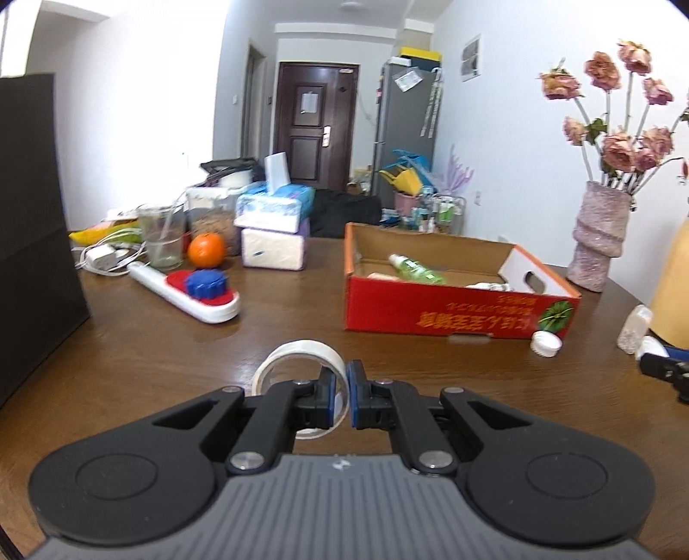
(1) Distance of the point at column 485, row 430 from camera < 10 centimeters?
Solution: Yes.
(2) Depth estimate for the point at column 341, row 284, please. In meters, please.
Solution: Around 0.493 meters.
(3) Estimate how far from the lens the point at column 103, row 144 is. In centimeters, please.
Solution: Around 228.4 centimeters.
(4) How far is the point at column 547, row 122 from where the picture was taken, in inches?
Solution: Around 42.3 inches.
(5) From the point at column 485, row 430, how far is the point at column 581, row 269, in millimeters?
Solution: Around 734 millimeters.
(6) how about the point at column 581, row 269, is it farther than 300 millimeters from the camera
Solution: Yes.
